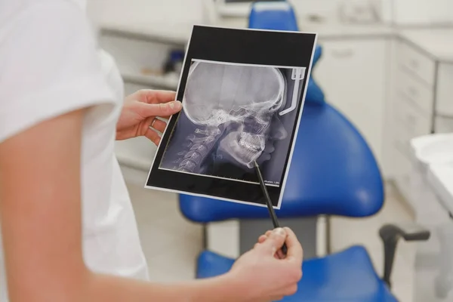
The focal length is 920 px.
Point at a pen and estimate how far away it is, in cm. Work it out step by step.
Position in the image: (269, 202)
Edge pixels: (254, 161), (285, 254)
Span in pixels = sqrt((285 - 254)^2 + (254 - 161)^2) = 98 px
Actual span: about 12.4 cm
Distance = focal length * actual span / span in pixels = 920 * 12.4 / 98 = 116.4 cm
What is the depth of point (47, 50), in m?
0.869
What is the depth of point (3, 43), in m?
0.865
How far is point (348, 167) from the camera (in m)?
1.856
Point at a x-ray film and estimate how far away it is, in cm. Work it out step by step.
Position in the image: (235, 115)
Edge pixels: (198, 195), (273, 32)
Span in pixels = sqrt((273 - 198)^2 + (195 - 32)^2) = 179 px
Actual span: about 24.3 cm
Distance = focal length * actual span / span in pixels = 920 * 24.3 / 179 = 124.9 cm
